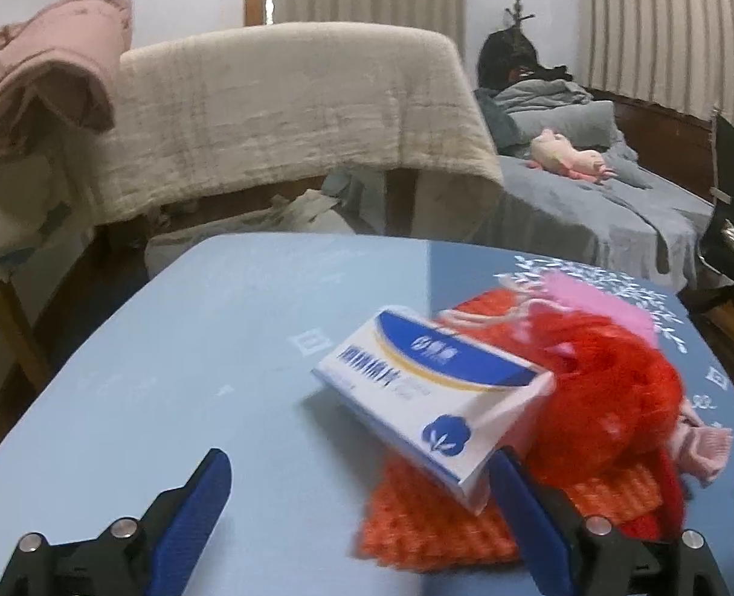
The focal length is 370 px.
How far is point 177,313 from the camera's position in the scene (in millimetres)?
280

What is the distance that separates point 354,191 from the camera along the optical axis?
6.441ft

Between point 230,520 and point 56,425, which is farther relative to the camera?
point 56,425

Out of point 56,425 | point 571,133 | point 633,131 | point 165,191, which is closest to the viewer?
point 56,425

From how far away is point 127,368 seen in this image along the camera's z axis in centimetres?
21.9

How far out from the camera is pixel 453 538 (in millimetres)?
115

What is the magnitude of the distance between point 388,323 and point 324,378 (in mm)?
42

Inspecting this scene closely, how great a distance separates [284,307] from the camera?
282 millimetres

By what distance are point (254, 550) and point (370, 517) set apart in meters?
0.052

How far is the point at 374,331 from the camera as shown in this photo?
0.607ft

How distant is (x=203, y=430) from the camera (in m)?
0.178

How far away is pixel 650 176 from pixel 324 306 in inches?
97.41

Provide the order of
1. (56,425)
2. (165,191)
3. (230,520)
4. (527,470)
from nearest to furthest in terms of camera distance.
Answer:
(527,470) → (230,520) → (56,425) → (165,191)

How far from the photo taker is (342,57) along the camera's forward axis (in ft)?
1.629

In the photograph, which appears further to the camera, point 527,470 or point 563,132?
point 563,132

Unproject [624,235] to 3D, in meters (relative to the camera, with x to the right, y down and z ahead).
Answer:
(0.630, -0.178, 0.745)

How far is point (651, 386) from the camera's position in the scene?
3.94 inches

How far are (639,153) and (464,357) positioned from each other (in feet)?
9.763

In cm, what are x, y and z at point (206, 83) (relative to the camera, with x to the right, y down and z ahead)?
(-23.2, -32.9, 44.6)

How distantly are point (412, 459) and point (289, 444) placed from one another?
0.072 m

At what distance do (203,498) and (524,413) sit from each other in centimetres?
10.5

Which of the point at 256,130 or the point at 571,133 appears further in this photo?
the point at 571,133

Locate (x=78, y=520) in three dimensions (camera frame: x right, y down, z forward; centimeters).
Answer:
(-14.7, 10.6, 11.8)
